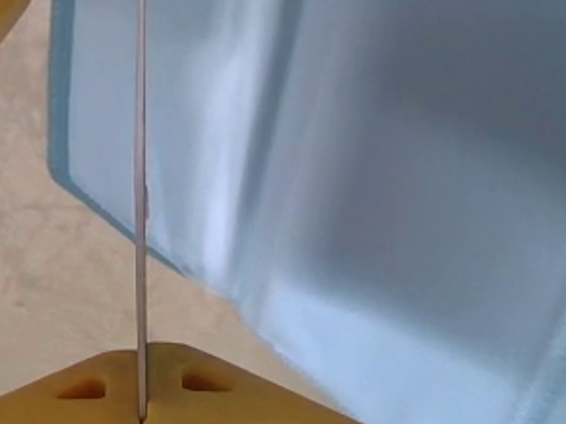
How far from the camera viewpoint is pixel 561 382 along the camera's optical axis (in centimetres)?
13.6

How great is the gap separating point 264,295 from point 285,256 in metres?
0.010

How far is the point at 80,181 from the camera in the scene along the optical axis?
22.4 centimetres

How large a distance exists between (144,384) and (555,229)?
0.252 ft

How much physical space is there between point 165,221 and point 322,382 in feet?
0.176

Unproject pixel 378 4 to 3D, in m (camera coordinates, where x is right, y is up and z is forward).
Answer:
(0.017, 0.037, 0.139)

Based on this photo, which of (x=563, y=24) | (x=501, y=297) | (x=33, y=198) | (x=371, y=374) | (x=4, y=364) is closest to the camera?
(x=563, y=24)

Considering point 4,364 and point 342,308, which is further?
point 4,364

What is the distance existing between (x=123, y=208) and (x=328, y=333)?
0.240ft

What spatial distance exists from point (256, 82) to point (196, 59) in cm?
1.9

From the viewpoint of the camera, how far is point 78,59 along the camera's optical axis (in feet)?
0.682

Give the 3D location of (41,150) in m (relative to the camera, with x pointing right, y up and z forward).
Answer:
(-0.077, 0.019, 0.237)

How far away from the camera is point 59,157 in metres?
0.230

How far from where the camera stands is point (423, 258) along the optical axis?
5.84 inches

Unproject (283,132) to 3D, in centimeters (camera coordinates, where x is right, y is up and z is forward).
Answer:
(0.0, 1.7, 16.3)

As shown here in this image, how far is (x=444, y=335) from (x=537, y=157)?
0.039 meters

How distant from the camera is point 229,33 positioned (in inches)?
6.41

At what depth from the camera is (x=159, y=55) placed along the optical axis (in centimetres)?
17.9

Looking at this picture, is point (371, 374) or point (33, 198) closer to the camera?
point (371, 374)

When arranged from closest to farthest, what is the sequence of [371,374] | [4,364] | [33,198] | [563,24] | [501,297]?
[563,24]
[501,297]
[371,374]
[33,198]
[4,364]

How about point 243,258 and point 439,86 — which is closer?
point 439,86

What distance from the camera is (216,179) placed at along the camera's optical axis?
173mm

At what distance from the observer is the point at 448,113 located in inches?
5.36
